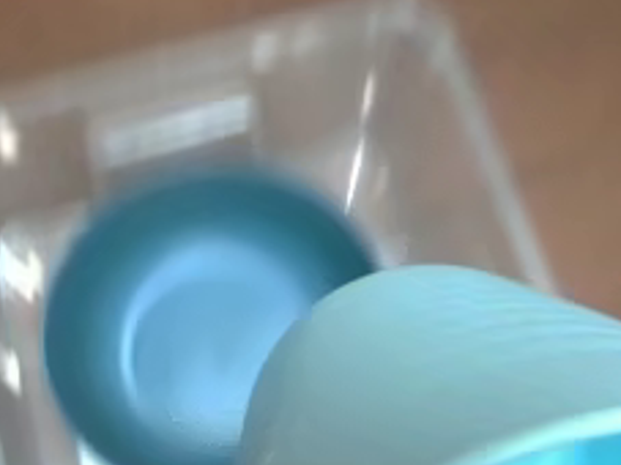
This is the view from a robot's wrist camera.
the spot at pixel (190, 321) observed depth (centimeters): 48.3
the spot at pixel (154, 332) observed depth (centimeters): 47.9
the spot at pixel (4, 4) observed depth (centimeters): 57.5
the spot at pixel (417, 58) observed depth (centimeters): 44.4
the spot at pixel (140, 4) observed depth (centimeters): 58.2
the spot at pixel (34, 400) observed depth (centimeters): 49.1
